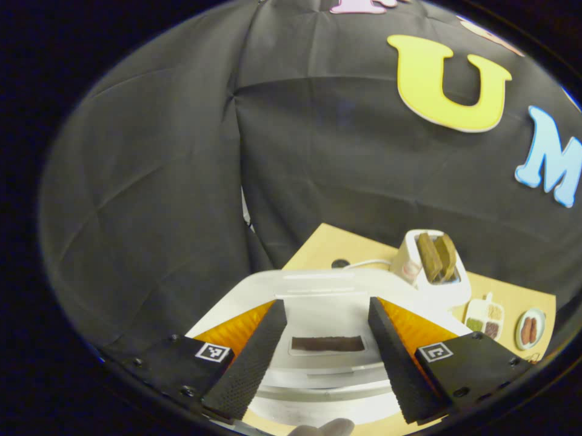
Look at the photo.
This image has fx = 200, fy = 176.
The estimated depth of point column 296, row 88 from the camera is 46.1 cm.
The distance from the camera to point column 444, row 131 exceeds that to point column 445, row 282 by 4.7 cm.
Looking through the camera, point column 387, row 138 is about 43.2 cm away.
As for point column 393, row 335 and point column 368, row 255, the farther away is point column 368, row 255.
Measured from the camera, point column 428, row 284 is 29.1 cm away.
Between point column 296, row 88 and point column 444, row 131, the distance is 44.4 cm.
